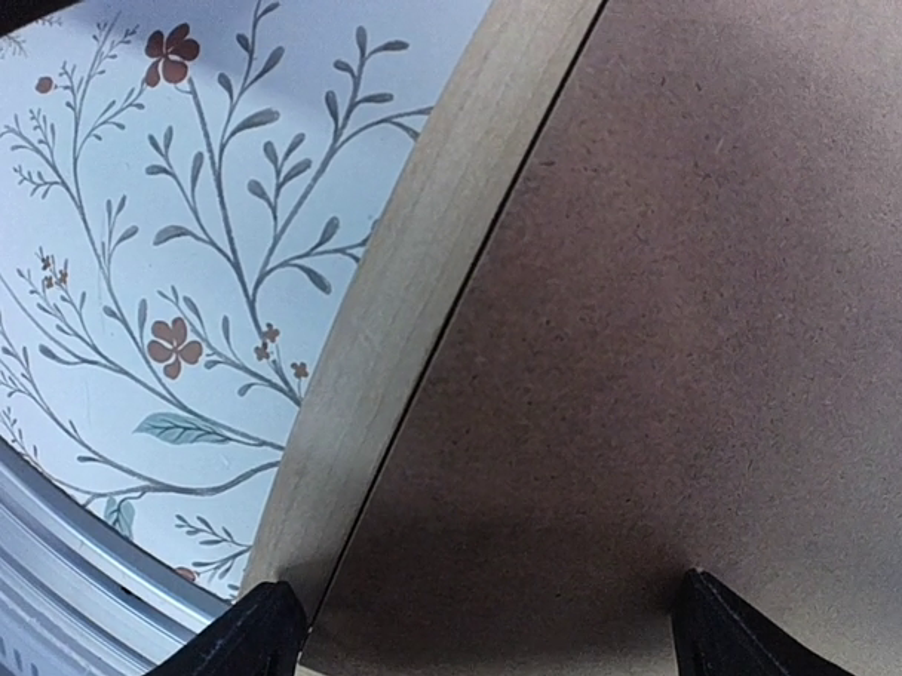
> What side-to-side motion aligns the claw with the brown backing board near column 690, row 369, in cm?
right: 3.7
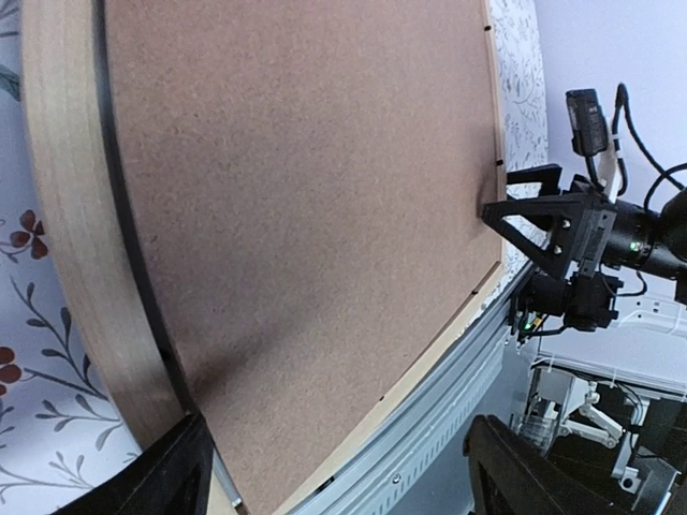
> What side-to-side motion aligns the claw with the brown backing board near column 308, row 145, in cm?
left: 1.3
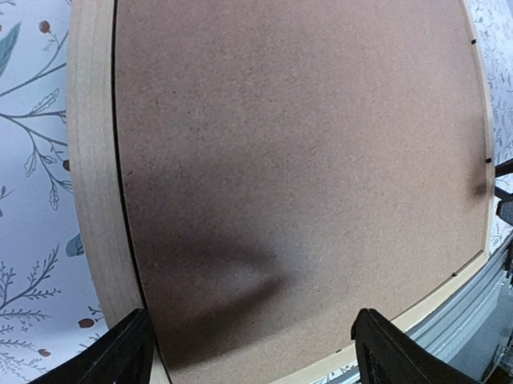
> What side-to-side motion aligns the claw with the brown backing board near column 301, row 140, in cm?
right: 2.1
